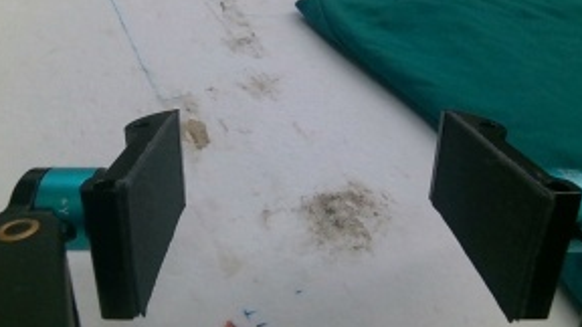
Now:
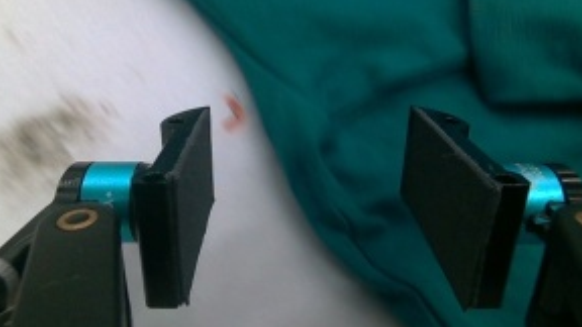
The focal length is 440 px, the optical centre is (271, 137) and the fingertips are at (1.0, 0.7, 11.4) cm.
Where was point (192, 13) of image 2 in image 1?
[436, 135]
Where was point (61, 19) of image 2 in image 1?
[333, 123]
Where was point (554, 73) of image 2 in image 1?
out of view
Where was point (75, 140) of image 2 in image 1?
[366, 216]
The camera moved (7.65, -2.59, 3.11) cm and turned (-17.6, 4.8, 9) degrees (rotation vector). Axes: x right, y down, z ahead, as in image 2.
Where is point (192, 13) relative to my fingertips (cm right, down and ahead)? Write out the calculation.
Match in image 1: (436, 135)
Lens distortion: small
Without the rotation = (436, 135) rotated by (17.6, -4.8, -9) degrees = (390, -27)
Shift in x = 390 - 192 = 198 px
Pixels from centre = 390 - 271 = 119 px
Depth = (focal length · move right - pixels from centre · move ahead) / shift = (440 · 7.65 - 119 · 3.11) / 198 = (3366 - 370.09) / 198 = 2995.91 / 198 = 15.1 cm
Right of the camera = (x - centre x) · depth / focal length = (192 - 271) · 15.1 / 440 = -2.7 cm
Down from the camera = (y - centre y) · depth / focal length = (13 - 137) · 15.1 / 440 = -4.3 cm
From the fingertips = (right, down, depth) - fingertips = (-2.7, -4.3, 15.1) - (1.0, 0.7, 11.4) = (-3.7, -5.0, 3.7) cm
Between the fingers? no
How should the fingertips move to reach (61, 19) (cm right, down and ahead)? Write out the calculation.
Match in image 1: (333, 123)
Lens distortion: small
Without the rotation = (333, 123) rotated by (17.6, -4.8, -9) degrees = (284, -24)
Shift in x = 284 - 61 = 223 px
Pixels from centre = 284 - 271 = 13 px
Depth = (focal length · move right - pixels from centre · move ahead) / shift = (440 · 7.65 - 13 · 3.11) / 223 = (3366 - 40.43) / 223 = 3325.57 / 223 = 14.9 cm
Right of the camera = (x - centre x) · depth / focal length = (61 - 271) · 14.9 / 440 = -7.1 cm
Down from the camera = (y - centre y) · depth / focal length = (19 - 137) · 14.9 / 440 = -4.0 cm
From the fingertips = (right, down, depth) - fingertips = (-7.1, -4.0, 14.9) - (1.0, 0.7, 11.4) = (-8.1, -4.7, 3.5) cm
Between the fingers? no
